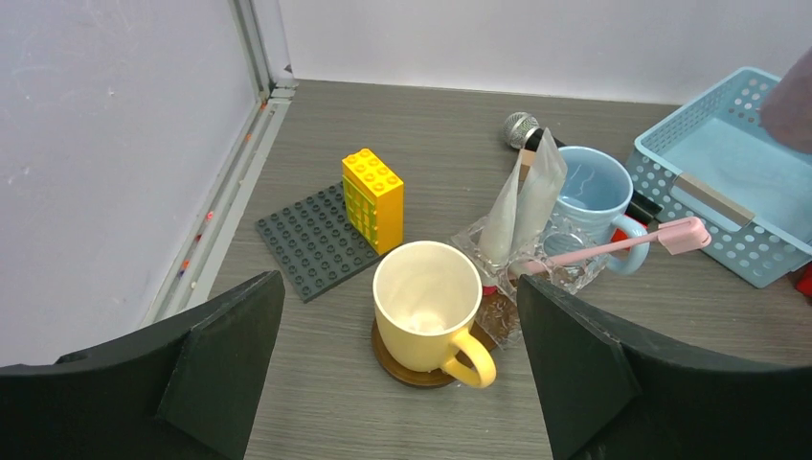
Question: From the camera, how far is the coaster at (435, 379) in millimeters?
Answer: 365

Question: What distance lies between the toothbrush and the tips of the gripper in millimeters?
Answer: 237

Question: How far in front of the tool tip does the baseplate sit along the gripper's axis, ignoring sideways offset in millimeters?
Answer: 206

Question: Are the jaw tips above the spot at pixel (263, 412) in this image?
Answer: yes

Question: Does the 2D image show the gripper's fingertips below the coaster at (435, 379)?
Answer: no

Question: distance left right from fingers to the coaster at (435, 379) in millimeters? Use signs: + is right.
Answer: 29

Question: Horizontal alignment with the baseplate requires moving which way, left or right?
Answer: left

